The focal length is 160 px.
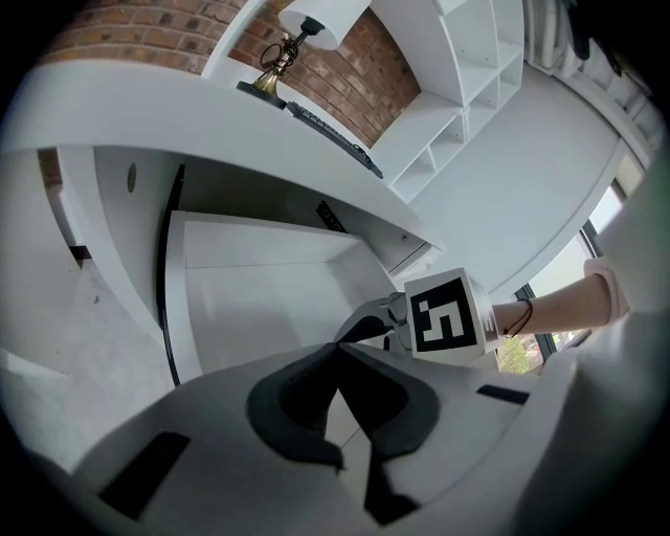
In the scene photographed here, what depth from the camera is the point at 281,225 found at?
0.642ft

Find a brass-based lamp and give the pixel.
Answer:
(274, 66)

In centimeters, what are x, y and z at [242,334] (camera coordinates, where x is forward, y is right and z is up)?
(16.0, -10.5, -7.7)

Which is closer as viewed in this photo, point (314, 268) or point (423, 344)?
point (423, 344)

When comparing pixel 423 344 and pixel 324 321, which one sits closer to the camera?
pixel 423 344

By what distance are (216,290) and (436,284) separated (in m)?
0.240

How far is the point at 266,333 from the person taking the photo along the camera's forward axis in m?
0.182

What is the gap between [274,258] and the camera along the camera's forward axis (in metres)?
0.242

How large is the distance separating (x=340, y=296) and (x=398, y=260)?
6.02 inches

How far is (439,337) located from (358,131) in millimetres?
888

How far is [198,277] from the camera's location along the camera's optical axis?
0.159m

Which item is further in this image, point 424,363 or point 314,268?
point 314,268

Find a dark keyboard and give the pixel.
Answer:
(335, 135)

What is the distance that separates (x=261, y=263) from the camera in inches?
9.22

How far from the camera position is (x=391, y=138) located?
58.3 centimetres

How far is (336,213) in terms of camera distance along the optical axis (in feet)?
1.375

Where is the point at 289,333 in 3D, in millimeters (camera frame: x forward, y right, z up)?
(204, -61, -90)

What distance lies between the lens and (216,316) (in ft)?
0.495

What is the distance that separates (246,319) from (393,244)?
1.031 feet
